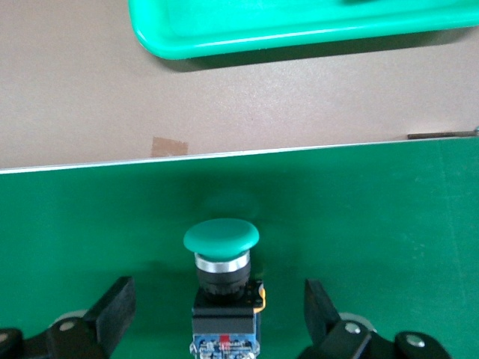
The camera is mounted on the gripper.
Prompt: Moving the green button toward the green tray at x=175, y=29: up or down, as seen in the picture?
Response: up

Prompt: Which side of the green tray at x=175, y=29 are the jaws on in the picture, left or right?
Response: right

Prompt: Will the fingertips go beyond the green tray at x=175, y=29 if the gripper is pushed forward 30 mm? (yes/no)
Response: no

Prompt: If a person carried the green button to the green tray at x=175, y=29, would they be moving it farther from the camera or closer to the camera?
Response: farther

